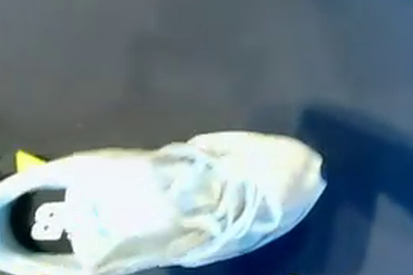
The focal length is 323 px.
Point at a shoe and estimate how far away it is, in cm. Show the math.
Location: (147, 210)
Edges: (136, 150), (153, 268)
Size in pixels = √((153 − 136)² + (268 − 150)²) = 119 px
Actual size ≈ 8.0 cm
Distance from the camera = focal length × actual size ÷ size in pixels = 323 × 8.0 ÷ 119 = 21.7 cm
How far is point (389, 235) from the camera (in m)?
0.299
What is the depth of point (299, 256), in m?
0.298
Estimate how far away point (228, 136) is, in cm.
23.7
